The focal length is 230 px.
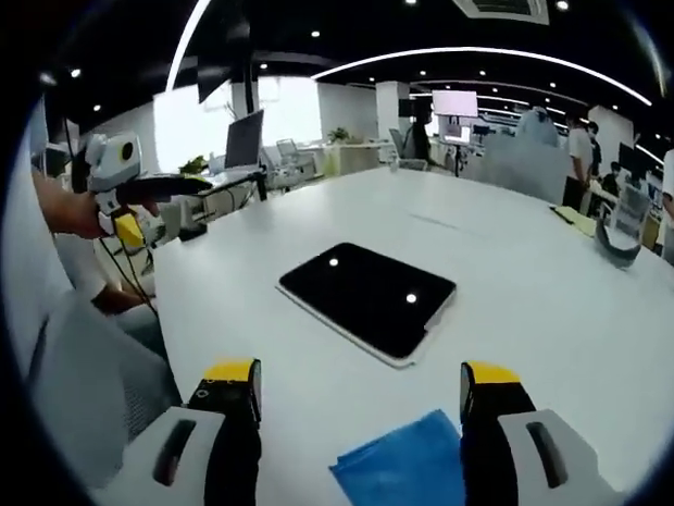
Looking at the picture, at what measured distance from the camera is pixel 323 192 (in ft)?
2.703

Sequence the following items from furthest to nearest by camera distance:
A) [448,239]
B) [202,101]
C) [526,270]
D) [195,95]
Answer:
[195,95], [202,101], [448,239], [526,270]

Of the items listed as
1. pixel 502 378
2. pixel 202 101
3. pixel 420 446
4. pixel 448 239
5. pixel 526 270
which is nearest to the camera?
pixel 502 378

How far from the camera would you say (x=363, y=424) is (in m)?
0.156

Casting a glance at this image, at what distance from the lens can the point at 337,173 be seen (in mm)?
3992

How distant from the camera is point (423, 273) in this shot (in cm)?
32.9

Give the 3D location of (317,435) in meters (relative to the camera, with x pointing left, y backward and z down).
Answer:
(0.019, -0.151, 0.156)

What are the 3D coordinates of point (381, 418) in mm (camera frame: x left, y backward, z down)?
(-37, -160, 145)

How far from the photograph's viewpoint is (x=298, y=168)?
413.8cm

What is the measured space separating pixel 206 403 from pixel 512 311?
0.337 meters

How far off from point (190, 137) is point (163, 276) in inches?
174.20

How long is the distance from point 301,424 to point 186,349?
0.189 meters

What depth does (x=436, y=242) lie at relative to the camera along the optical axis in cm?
42.1

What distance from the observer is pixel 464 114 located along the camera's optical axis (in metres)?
2.212

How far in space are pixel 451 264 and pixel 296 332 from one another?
0.880 ft

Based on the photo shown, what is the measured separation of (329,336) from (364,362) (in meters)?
0.054

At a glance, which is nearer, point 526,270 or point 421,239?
point 526,270

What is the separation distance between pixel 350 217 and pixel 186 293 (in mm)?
413

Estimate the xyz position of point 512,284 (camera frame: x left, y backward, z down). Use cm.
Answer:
(-27.5, -28.2, 4.8)

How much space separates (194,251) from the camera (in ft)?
1.644

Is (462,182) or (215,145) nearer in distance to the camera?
(462,182)

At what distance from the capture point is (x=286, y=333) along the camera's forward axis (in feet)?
0.860

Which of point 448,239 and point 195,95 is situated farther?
point 195,95
